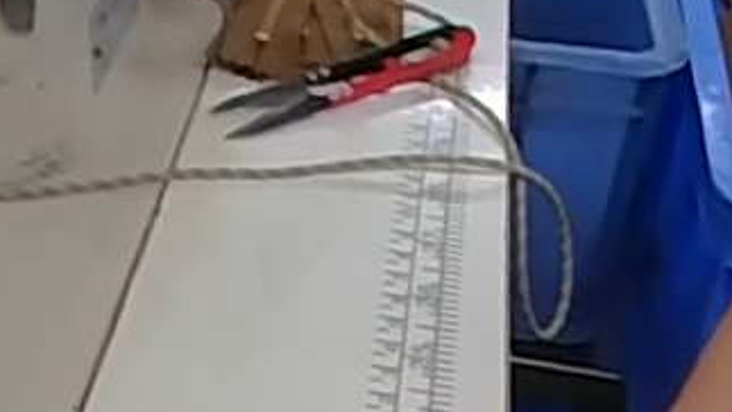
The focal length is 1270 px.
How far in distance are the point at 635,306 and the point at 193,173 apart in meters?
0.37

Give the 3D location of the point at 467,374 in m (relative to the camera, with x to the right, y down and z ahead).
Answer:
(0.028, 0.047, 0.357)

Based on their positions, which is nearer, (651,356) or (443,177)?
(443,177)

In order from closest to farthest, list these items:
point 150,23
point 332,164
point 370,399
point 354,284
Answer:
1. point 370,399
2. point 354,284
3. point 332,164
4. point 150,23

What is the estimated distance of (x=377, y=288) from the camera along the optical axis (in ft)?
1.25

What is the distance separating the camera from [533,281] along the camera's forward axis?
437mm

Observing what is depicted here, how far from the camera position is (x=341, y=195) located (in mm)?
411

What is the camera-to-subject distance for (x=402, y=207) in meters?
0.41

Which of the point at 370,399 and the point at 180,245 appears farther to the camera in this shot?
the point at 180,245

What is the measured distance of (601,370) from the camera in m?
0.73

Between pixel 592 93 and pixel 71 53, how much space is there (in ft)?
1.02

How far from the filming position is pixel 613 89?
24.63 inches

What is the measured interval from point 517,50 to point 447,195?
213 mm

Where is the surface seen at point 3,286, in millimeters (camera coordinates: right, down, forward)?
(-104, 23, 362)

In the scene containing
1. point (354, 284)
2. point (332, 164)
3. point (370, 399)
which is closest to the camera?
point (370, 399)

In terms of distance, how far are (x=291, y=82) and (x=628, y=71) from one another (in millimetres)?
228

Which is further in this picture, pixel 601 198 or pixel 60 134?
pixel 601 198

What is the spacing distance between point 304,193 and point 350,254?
0.105ft

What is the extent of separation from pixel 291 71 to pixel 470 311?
131 millimetres

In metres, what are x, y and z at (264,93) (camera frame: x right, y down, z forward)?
(-0.037, -0.040, 0.452)

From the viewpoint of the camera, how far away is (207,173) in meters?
0.41

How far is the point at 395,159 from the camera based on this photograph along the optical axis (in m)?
0.42

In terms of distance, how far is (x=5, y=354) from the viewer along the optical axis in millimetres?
344
